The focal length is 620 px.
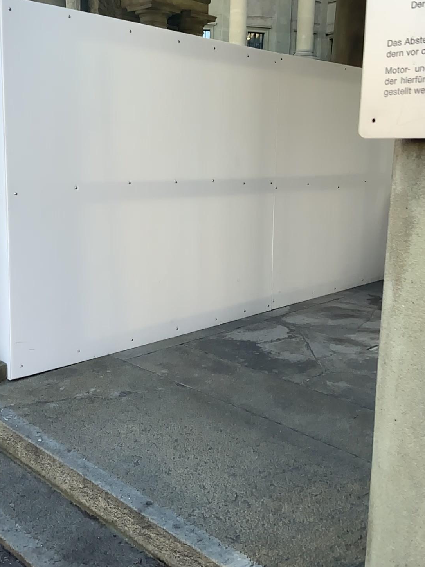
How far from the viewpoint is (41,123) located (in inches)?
136

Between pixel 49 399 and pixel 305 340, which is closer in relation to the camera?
pixel 49 399

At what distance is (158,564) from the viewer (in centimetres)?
234

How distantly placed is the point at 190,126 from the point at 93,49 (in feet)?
3.06

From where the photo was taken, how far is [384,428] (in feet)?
4.67

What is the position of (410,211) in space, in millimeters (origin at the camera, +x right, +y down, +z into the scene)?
(410, -149, 1291)

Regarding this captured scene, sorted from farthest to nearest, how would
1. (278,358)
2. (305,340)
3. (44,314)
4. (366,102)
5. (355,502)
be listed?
(305,340), (278,358), (44,314), (355,502), (366,102)

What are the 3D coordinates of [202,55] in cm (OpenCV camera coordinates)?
(-7, -160, 430)

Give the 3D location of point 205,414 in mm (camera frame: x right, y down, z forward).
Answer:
(-37, 665, 3230)

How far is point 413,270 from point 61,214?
2.73 metres

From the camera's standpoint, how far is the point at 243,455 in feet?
9.23

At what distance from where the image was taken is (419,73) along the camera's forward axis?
3.88 ft

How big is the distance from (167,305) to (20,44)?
6.48ft

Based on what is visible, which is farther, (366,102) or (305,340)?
(305,340)

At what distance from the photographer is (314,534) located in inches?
89.9

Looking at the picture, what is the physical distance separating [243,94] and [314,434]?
2724 mm

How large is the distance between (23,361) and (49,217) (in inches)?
33.4

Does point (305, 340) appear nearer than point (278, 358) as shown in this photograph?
No

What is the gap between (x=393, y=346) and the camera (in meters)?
1.39

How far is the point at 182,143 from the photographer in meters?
4.27

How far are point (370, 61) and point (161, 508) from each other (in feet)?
5.99

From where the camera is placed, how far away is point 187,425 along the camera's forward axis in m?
3.09

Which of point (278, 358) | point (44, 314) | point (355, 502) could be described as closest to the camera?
point (355, 502)
